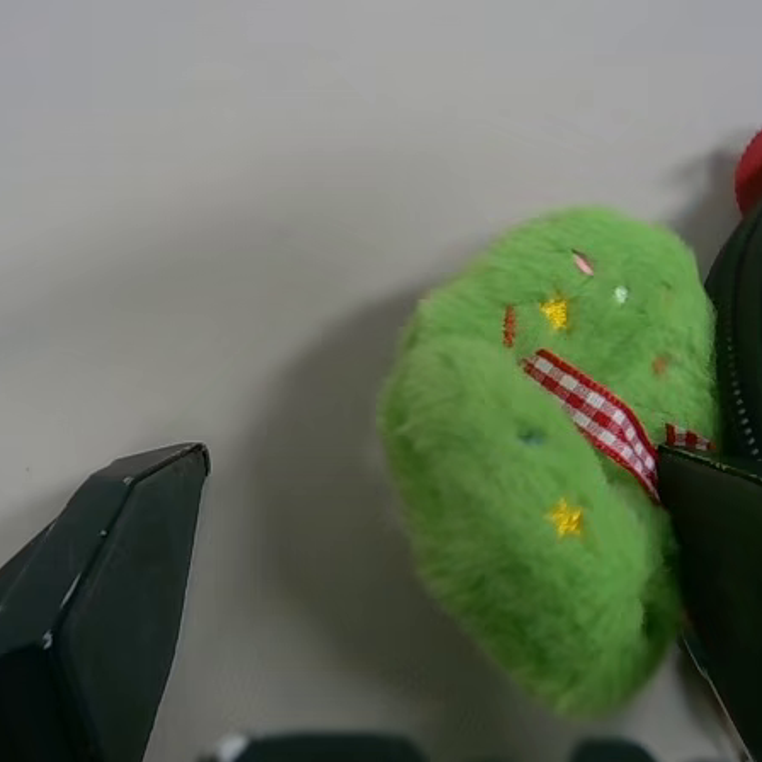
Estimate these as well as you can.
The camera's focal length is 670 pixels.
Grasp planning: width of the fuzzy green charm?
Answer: 4.1 cm.
